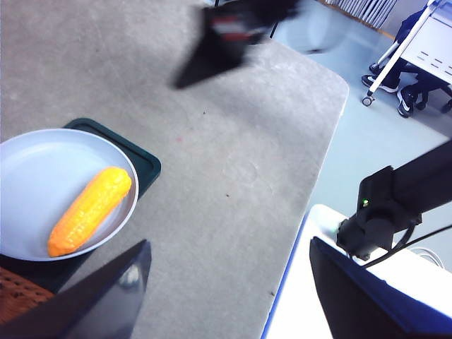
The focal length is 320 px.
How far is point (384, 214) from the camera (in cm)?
43.0
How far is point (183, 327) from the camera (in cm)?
39.3
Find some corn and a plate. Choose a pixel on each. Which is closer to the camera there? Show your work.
Corn: at (90, 210), depth ~ 39.8 cm
Plate: at (43, 169), depth ~ 45.6 cm
Compare the depths: 39.8 < 45.6
Answer: corn
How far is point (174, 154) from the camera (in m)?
0.548
